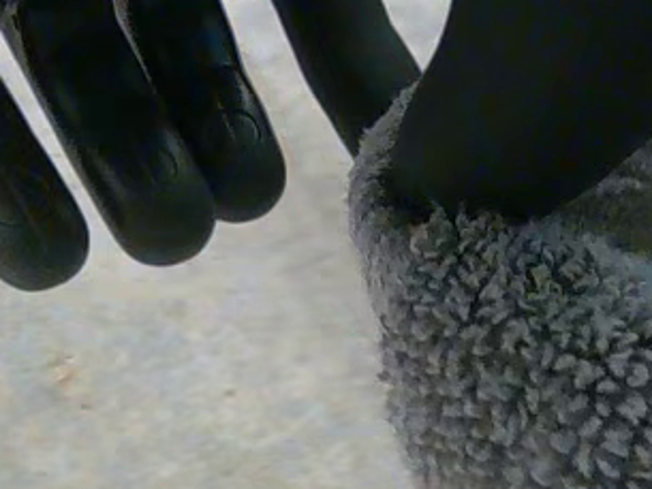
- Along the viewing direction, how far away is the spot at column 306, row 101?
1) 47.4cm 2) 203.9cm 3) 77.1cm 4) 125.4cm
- 3) 77.1cm
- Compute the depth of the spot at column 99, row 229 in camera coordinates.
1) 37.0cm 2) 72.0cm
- 2) 72.0cm
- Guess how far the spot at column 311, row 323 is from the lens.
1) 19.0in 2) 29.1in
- 2) 29.1in
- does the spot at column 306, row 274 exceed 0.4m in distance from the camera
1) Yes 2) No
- 1) Yes
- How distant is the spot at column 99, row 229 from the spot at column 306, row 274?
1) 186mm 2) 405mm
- 1) 186mm
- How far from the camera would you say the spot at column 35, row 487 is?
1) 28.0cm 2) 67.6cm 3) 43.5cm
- 2) 67.6cm
